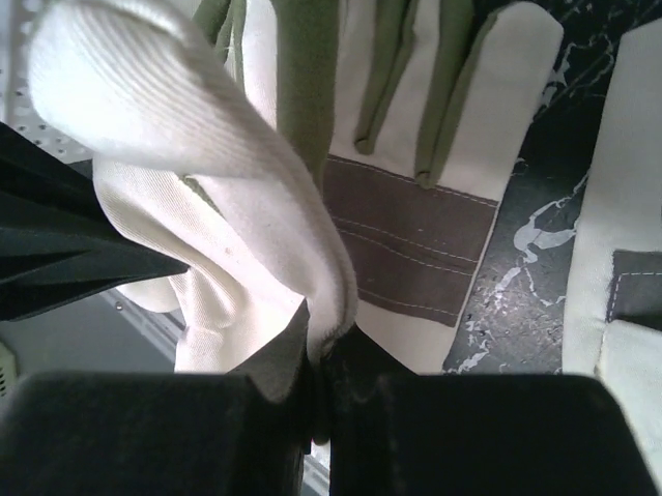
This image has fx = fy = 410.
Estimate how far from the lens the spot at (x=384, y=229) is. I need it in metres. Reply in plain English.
0.228 m, roughly.
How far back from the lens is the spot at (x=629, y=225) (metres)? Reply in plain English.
About 0.163 m from the camera.
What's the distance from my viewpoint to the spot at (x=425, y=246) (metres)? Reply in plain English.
It's roughly 0.223 m from the lens.
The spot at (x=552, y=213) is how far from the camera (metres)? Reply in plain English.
0.188 m, roughly.
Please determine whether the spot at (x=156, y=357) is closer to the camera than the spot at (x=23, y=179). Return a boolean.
false
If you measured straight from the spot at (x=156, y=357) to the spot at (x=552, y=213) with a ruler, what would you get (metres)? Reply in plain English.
It comes to 0.377 m.
